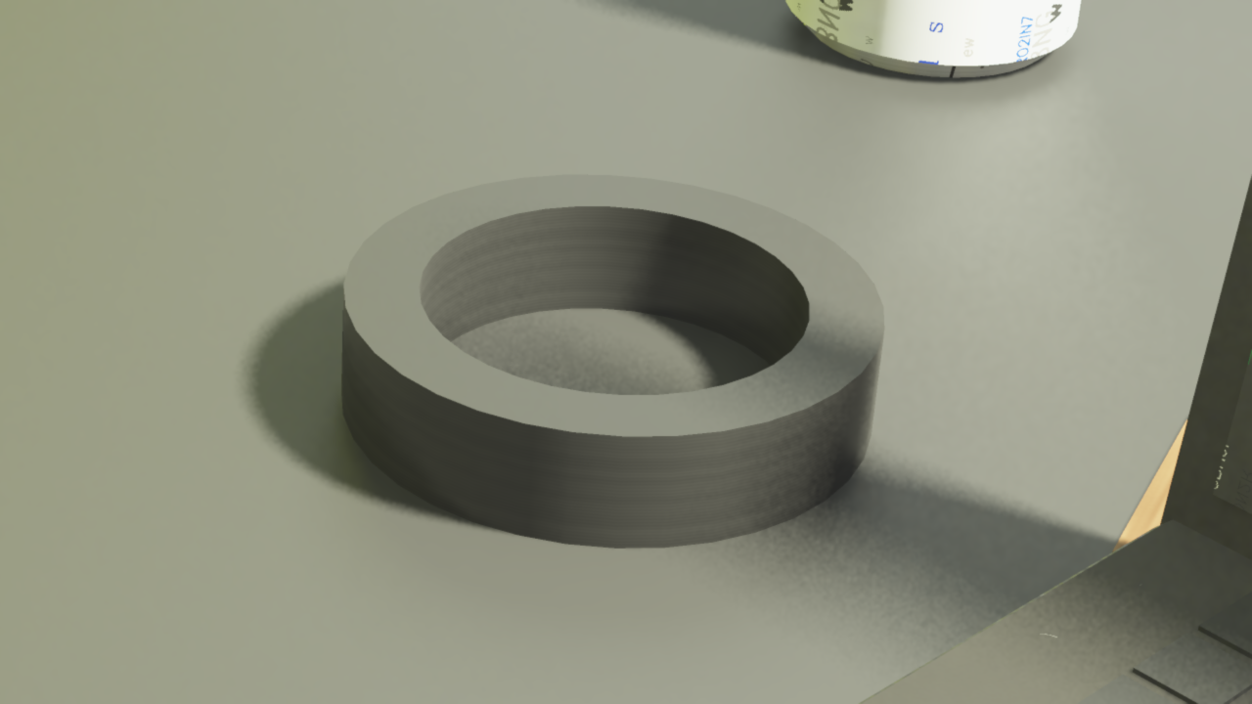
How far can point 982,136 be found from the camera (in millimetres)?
712

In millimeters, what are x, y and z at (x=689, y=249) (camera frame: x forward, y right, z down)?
(615, 13, -21)

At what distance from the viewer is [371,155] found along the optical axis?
2.235ft

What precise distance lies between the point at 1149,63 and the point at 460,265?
233 mm

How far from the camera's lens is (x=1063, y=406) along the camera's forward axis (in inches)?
23.76

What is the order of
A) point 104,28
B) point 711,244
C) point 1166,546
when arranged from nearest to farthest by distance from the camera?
1. point 1166,546
2. point 711,244
3. point 104,28

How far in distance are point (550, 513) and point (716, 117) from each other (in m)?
0.190

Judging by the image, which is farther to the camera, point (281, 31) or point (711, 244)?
point (281, 31)

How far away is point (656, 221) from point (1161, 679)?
0.536 feet

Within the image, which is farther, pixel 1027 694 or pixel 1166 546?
pixel 1166 546

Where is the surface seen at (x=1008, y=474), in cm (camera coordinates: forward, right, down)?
(57.9, 7.4, 2.4)

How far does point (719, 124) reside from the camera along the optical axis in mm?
708

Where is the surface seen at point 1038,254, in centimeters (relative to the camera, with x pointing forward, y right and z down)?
(66.1, 9.1, -2.1)

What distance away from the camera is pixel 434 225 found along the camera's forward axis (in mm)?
602

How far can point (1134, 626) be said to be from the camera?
515mm

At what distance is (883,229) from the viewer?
667 millimetres

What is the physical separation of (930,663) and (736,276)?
132 millimetres

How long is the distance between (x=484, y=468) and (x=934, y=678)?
3.80 inches

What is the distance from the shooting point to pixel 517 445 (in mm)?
540

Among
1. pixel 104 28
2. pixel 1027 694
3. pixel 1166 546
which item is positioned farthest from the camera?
pixel 104 28

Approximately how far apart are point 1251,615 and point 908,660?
0.060 meters

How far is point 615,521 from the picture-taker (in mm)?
545

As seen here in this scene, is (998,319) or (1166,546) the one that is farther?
(998,319)
